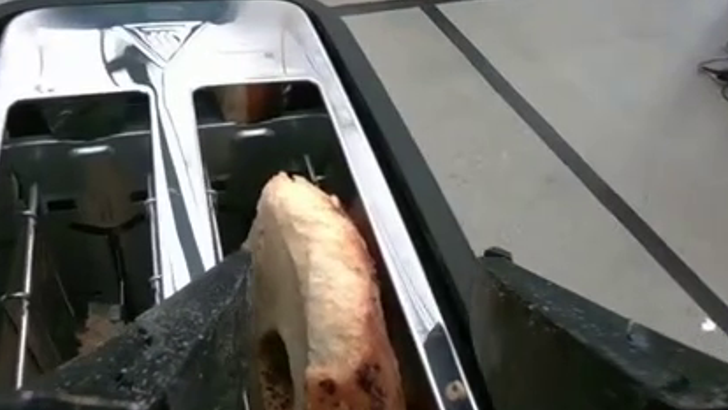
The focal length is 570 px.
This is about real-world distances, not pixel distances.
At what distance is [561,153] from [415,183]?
1.608m

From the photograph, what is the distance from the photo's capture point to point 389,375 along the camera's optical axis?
0.098m

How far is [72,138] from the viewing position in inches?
5.53

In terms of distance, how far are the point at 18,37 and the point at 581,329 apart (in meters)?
0.156

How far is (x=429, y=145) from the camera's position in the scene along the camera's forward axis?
1.586 m

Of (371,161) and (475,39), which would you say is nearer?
(371,161)

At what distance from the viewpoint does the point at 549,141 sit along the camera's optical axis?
5.492 feet

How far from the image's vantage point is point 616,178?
1622 millimetres

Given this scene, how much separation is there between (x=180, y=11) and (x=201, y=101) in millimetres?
39

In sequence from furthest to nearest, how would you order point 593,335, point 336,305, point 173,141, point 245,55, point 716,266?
point 716,266
point 245,55
point 173,141
point 336,305
point 593,335

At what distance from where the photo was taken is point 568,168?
1.617m

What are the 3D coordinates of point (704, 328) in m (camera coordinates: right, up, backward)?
(0.745, -0.269, -1.349)

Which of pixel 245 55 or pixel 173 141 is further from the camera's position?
pixel 245 55

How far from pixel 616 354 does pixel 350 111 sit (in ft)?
0.315

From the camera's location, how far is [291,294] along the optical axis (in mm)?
103

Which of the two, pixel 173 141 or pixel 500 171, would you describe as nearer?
pixel 173 141

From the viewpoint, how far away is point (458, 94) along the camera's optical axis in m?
1.754

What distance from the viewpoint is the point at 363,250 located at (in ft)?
0.361

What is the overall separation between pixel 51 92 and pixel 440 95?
165.6 centimetres

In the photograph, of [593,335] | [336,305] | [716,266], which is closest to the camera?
[593,335]

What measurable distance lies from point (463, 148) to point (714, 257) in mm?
658

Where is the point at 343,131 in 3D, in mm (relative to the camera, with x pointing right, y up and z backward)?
(-5, 19, -144)

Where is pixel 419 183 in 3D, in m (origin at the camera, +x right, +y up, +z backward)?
(0.013, 0.005, -0.139)
